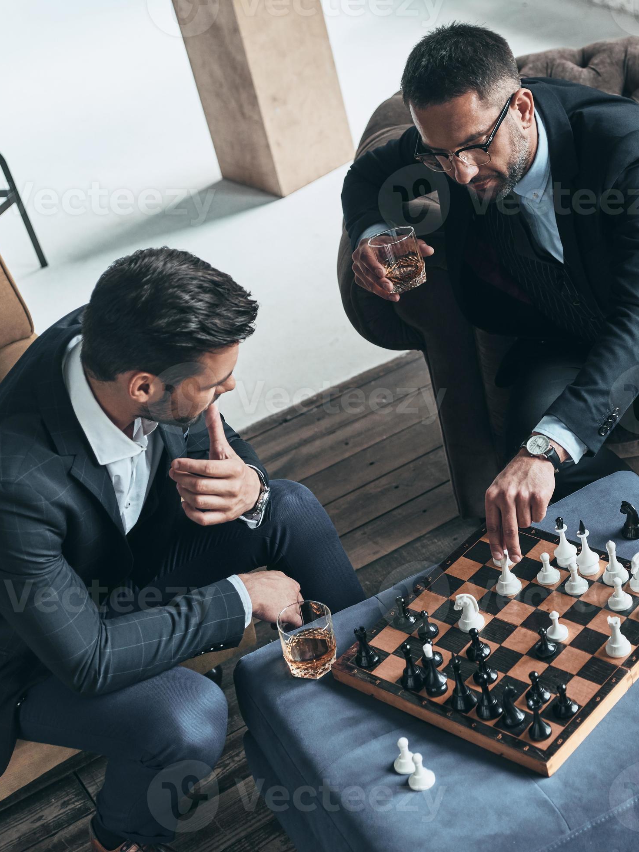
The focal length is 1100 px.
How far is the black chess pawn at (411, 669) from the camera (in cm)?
157.4
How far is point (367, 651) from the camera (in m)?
1.63
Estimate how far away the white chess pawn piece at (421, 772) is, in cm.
144.9
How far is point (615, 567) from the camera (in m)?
1.70
